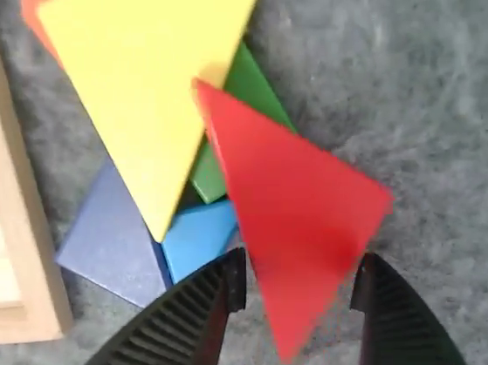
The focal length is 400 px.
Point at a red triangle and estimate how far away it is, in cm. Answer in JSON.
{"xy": [292, 201], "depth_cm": 11.2}
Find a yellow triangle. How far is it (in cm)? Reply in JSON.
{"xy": [144, 88], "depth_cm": 11.2}
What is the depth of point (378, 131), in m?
0.128
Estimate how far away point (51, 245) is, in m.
0.138
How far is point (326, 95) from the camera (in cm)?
12.5
